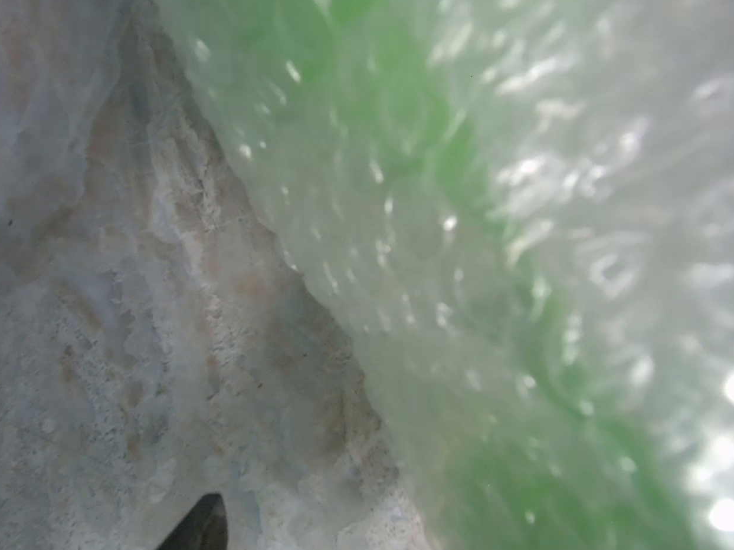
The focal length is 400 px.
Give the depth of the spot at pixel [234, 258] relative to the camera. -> That's 12.6 centimeters.
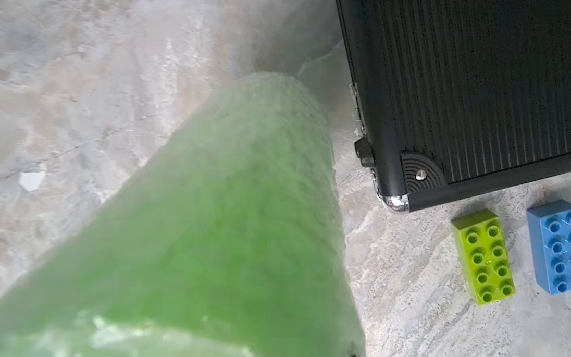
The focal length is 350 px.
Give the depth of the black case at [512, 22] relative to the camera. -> That's 18.4 centimeters.
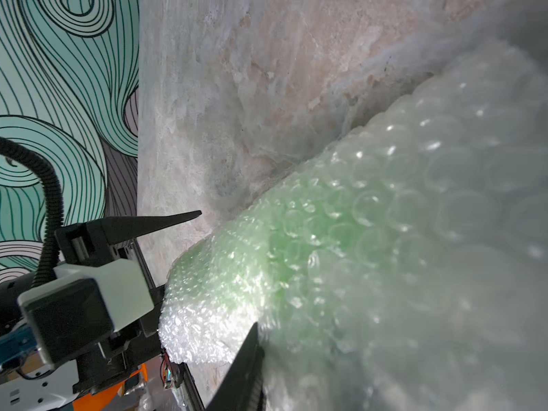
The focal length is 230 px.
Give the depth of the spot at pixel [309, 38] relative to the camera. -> That's 15.1 centimeters.
